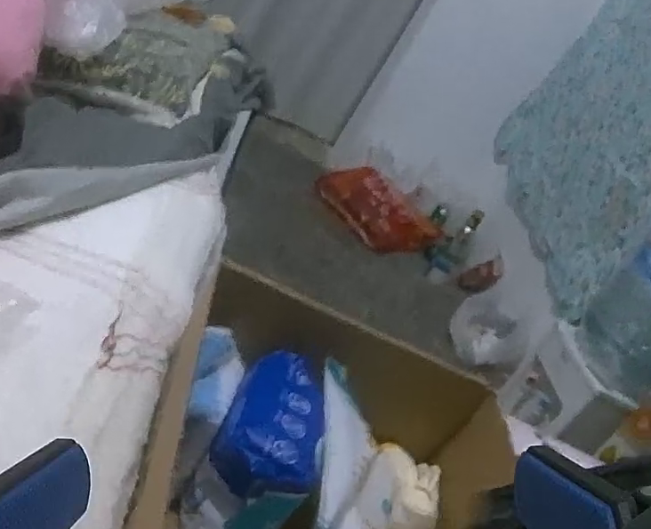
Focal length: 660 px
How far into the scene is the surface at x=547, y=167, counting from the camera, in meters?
That's 2.299 meters.

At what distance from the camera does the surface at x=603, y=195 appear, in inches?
75.3 inches from the camera.

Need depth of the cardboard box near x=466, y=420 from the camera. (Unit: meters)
About 0.457 meters.

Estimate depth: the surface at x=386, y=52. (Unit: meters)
It's 2.795 meters away.

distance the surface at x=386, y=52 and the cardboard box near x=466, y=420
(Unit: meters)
I'd say 2.561 meters.

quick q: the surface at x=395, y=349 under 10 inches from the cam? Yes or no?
No

